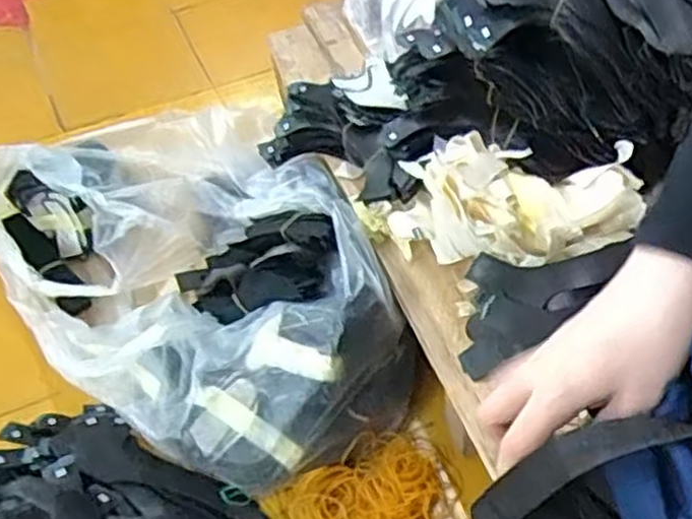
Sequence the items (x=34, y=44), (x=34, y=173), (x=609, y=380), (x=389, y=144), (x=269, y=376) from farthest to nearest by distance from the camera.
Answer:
(x=34, y=44) > (x=34, y=173) > (x=389, y=144) > (x=269, y=376) > (x=609, y=380)

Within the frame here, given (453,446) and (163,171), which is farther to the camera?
(163,171)

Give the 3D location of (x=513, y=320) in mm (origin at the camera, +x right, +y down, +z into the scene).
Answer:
(136, 49, 616)

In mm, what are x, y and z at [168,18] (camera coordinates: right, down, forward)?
(-251, -345, 1227)

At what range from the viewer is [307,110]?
0.805m

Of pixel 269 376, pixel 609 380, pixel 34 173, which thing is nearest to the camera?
pixel 609 380

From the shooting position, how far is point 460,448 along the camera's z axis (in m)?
0.700

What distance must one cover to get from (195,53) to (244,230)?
502 mm

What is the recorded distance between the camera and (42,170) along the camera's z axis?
0.862 metres

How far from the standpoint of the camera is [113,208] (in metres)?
0.816

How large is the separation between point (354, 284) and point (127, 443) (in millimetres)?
250

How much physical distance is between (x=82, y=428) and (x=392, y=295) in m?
0.297

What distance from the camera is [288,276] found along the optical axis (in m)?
0.691

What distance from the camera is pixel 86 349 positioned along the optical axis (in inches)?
27.55

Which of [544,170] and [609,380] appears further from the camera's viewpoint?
[544,170]

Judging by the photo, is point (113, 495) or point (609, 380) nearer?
point (609, 380)

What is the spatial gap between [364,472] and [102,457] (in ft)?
0.738

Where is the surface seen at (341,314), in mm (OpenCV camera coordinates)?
(-2, 46, 649)

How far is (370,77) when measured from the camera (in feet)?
2.685

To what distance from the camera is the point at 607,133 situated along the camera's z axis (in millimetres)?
644

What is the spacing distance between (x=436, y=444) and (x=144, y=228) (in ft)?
1.165

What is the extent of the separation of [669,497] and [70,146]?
736mm

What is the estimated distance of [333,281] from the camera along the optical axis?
704 mm
